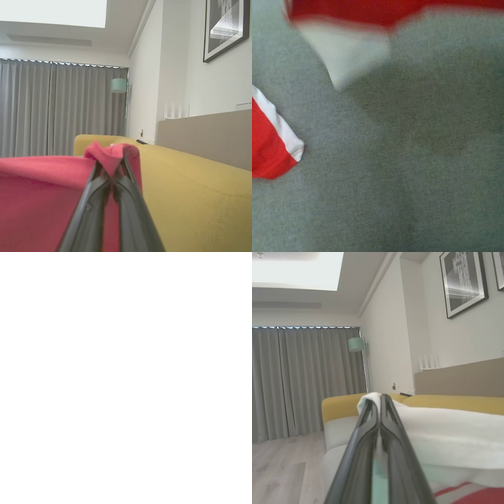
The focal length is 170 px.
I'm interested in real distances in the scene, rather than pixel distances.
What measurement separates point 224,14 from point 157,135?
3.337 feet

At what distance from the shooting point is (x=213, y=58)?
138.8cm

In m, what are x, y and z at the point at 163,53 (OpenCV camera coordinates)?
(0.355, -0.687, 1.735)

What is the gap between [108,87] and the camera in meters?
3.53

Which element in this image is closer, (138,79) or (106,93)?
(138,79)

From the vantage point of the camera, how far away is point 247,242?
0.36 m

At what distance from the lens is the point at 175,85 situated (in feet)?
5.70

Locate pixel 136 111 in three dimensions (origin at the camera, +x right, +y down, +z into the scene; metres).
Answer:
(0.150, -0.207, 2.582)

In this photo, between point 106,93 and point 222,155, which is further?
point 106,93

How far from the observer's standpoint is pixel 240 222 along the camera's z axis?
0.38 meters

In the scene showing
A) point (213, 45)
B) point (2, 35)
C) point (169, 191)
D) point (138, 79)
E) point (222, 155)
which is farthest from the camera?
point (2, 35)

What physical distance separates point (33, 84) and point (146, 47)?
2.27m

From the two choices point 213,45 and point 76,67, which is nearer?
point 213,45

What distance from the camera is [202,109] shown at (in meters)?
1.47

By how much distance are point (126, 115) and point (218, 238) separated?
318.6 cm

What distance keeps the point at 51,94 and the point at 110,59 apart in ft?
4.44

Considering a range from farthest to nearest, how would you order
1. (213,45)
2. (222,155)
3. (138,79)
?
(138,79) > (213,45) > (222,155)

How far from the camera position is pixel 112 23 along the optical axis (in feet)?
8.76

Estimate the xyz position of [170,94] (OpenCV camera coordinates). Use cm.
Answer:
(42.2, -29.5, 172.7)

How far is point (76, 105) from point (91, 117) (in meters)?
0.38

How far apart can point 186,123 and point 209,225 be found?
2.748 ft

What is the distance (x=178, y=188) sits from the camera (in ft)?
1.81

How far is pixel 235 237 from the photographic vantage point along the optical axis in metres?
0.37
